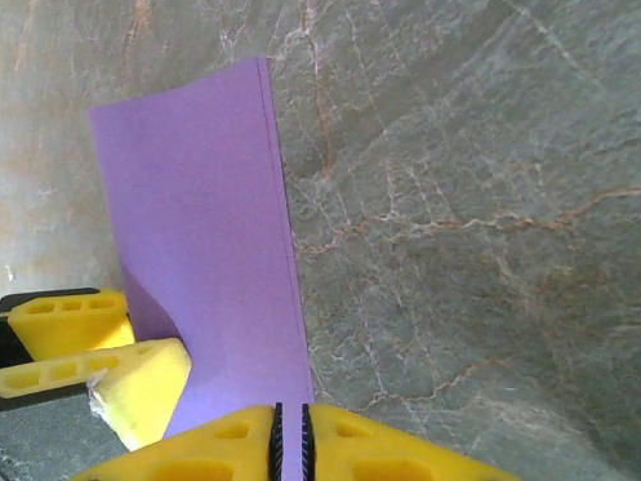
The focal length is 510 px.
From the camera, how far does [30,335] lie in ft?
0.632

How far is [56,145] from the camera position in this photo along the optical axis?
273 millimetres

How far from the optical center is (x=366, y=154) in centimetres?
11.1

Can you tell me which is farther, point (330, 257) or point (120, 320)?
point (120, 320)

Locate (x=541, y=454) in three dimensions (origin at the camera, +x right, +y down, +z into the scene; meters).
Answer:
(0.041, 0.040, 0.096)

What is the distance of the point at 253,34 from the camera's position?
130 millimetres

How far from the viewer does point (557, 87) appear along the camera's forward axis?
80mm

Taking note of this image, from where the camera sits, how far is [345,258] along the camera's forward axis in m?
0.123

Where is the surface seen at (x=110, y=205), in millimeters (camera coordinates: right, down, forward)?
(-91, -15, 214)

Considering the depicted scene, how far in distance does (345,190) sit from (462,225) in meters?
0.031

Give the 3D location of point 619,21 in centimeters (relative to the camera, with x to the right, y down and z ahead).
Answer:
(4.2, -3.1, 7.2)

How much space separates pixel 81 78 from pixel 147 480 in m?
0.209

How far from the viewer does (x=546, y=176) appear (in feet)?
0.276

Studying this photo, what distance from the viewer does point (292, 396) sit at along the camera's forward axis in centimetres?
15.2

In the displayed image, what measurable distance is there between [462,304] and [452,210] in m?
0.019

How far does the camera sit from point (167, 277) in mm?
185

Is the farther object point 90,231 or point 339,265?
point 90,231

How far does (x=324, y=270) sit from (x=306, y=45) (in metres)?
0.055

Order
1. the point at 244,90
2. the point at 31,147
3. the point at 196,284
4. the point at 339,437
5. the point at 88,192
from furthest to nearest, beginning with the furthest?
the point at 31,147 → the point at 88,192 → the point at 196,284 → the point at 244,90 → the point at 339,437

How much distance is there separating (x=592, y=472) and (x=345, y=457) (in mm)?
49

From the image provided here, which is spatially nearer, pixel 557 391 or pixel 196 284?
pixel 557 391

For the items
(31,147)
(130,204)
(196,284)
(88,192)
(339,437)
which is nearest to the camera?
(339,437)

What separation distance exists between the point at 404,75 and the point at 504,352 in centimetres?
5.7
